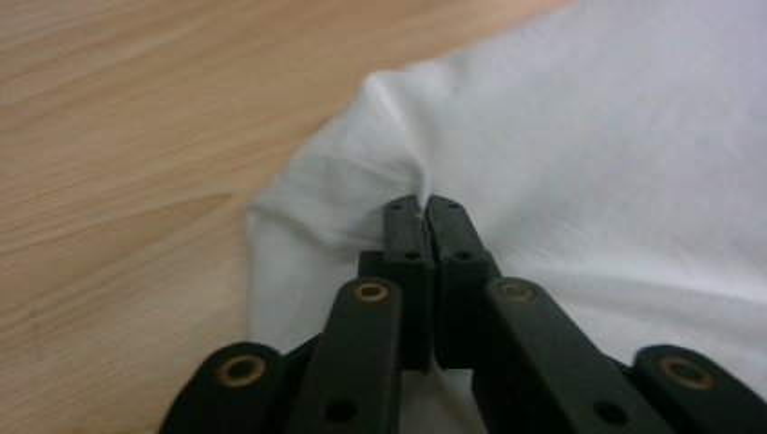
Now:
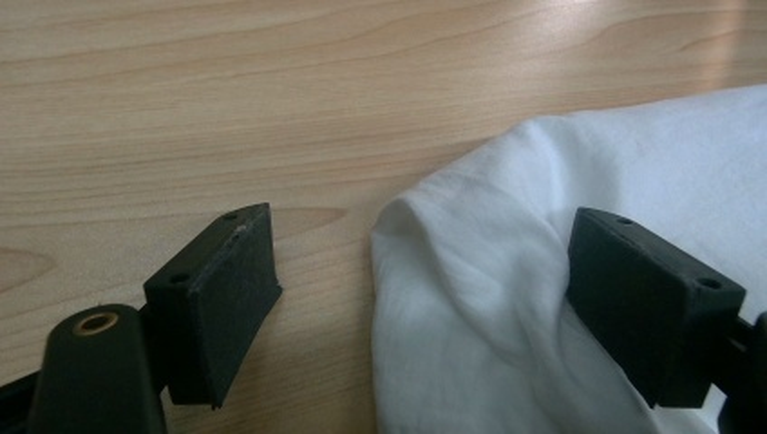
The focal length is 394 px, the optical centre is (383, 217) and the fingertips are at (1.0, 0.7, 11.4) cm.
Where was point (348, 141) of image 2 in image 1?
[229, 134]
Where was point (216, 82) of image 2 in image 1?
[109, 109]
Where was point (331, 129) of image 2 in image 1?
[214, 126]
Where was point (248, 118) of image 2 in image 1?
[141, 134]
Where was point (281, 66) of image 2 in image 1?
[165, 81]
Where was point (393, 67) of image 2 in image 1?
[267, 58]
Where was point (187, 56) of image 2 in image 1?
[82, 93]
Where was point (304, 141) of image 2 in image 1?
[191, 143]
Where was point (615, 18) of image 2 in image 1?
out of view
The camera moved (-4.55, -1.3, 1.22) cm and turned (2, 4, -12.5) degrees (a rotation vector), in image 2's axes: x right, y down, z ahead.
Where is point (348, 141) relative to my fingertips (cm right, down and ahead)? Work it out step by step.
Same point in image 1: (229, 134)
Lens distortion: small
With the camera's turn undone = (229, 134) rotated by (-2, -4, 12.5) degrees = (219, 111)
Shift in x = 219 − 348 = -129 px
Pixels from centre = 219 − 383 = -164 px
Depth = (focal length × move right − pixels from centre × move ahead) / shift = (394 × (-4.55) − (-164) × 1.22) / (-129) = (-1792.7 − (-200.08)) / (-129) = -1592.62 / (-129) = 12.3 cm
Right of the camera = (x − centre x) × depth / focal length = (348 − 383) × 12.3 / 394 = -1.1 cm
Down from the camera = (y − centre y) × depth / focal length = (141 − 217) × 12.3 / 394 = -2.4 cm
Offset = (right, down, depth) − fingertips = (-1.1, -2.4, 12.3) − (1.0, 0.7, 11.4) = (-2.1, -3.1, 0.9) cm
Would closing now pinch that exact spot? no
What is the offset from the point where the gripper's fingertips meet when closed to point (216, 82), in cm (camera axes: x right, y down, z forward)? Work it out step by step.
Same point in image 1: (109, 109)
Lens distortion: small
With the camera's turn undone = (109, 109) rotated by (-2, -4, 12.5) degrees = (100, 57)
Shift in x = 100 − 216 = -116 px
Pixels from centre = 100 − 383 = -283 px
Depth = (focal length × move right − pixels from centre × move ahead) / shift = (394 × (-4.55) − (-283) × 1.22) / (-116) = (-1792.7 − (-345.26)) / (-116) = -1447.44 / (-116) = 12.5 cm
Right of the camera = (x − centre x) × depth / focal length = (216 − 383) × 12.5 / 394 = -5.3 cm
Down from the camera = (y − centre y) × depth / focal length = (82 − 217) × 12.5 / 394 = -4.3 cm
Offset = (right, down, depth) − fingertips = (-5.3, -4.3, 12.5) − (1.0, 0.7, 11.4) = (-6.3, -5.0, 1.1) cm
Would closing now pinch that exact spot? no
